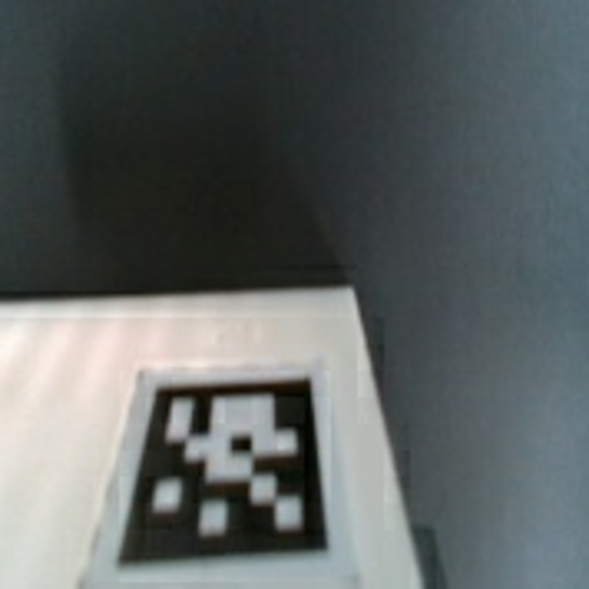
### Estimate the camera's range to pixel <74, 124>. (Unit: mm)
approximately 76 millimetres

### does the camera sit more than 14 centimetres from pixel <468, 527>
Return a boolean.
false

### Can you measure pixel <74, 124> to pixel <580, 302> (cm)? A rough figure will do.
approximately 8 centimetres

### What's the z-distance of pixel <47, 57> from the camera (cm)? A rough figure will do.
approximately 7 centimetres

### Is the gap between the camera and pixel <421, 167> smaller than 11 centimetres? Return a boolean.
true

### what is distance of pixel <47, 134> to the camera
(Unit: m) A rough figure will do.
approximately 0.08 metres

